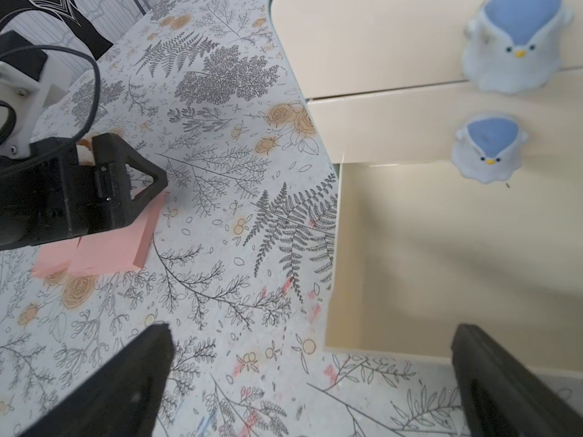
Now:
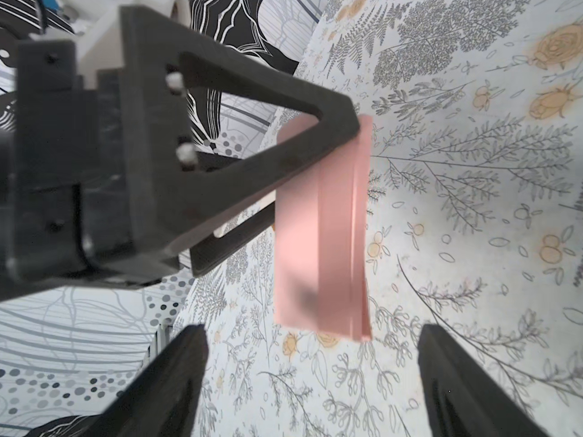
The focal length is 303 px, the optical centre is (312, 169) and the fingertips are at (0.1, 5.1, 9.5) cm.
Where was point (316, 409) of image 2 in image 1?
[45, 362]
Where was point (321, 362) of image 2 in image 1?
[61, 322]
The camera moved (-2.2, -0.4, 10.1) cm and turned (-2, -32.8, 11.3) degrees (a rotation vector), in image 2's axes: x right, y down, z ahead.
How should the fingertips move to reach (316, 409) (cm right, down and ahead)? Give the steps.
Same point in image 1: (45, 362)
Lens distortion: small
Without the rotation = (45, 362) rotated by (2, 32.8, -11.3) degrees = (297, 330)
Shift in y = 330 - 409 = -79 px
Pixels from centre = 330 - 169 = 161 px
Depth = (focal length · move down - pixels from centre · move ahead) / shift = (303 · (-0.4) - 161 · 10.1) / (-79) = (-121.2 - 1626.1) / (-79) = -1747.3 / (-79) = 22.1 cm
Right of the camera ≈ 0.3 cm
Down from the camera ≈ 16.4 cm
From the fingertips = (right, down, depth) - fingertips = (0.3, 16.4, 22.1) - (0.1, 5.1, 9.5) = (0.2, 11.3, 12.6) cm
Would the fingertips close on that exact spot? no
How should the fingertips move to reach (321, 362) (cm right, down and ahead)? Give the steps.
Same point in image 1: (61, 322)
Lens distortion: small
Without the rotation = (61, 322) rotated by (2, 32.8, -11.3) degrees = (301, 300)
Shift in y = 300 - 362 = -62 px
Pixels from centre = 300 - 169 = 131 px
Depth = (focal length · move down - pixels from centre · move ahead) / shift = (303 · (-0.4) - 131 · 10.1) / (-62) = (-121.2 - 1323.1) / (-62) = -1444.3 / (-62) = 23.3 cm
Right of the camera ≈ 0.7 cm
Down from the camera ≈ 13.9 cm
From the fingertips = (right, down, depth) - fingertips = (0.7, 13.9, 23.3) - (0.1, 5.1, 9.5) = (0.6, 8.8, 13.8) cm
Would the fingertips close on that exact spot? no
